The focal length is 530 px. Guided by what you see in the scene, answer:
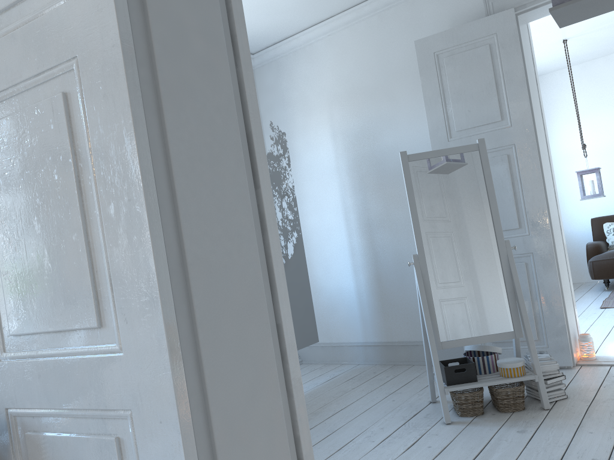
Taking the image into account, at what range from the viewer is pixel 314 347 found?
472cm

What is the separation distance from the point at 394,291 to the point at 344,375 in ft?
2.52

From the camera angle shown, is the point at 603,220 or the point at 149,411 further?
the point at 603,220

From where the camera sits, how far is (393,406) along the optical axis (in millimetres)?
3215

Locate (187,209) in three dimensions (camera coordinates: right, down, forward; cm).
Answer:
(-24, -6, 108)

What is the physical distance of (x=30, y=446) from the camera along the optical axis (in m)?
1.22

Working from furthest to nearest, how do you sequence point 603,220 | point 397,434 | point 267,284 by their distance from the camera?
point 603,220, point 397,434, point 267,284

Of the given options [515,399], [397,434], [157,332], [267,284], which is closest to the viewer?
[157,332]

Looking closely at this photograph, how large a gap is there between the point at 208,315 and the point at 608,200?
6977mm

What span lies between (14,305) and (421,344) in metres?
3.32

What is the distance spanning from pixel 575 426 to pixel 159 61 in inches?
96.7

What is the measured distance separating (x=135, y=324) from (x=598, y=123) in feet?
23.5

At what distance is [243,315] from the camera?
46.0 inches

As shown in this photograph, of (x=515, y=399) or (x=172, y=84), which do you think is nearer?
(x=172, y=84)

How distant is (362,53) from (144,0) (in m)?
3.37

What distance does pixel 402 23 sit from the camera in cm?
398

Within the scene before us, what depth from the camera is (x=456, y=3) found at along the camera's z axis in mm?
3724

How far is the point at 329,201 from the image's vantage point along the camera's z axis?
452 centimetres

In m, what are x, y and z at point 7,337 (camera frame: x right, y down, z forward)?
(-0.70, 0.23, 1.25)

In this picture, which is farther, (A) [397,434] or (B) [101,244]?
(A) [397,434]

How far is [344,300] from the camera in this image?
451 centimetres

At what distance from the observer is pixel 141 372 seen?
104 centimetres

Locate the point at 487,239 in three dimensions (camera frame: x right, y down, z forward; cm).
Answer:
(102, 0, 299)
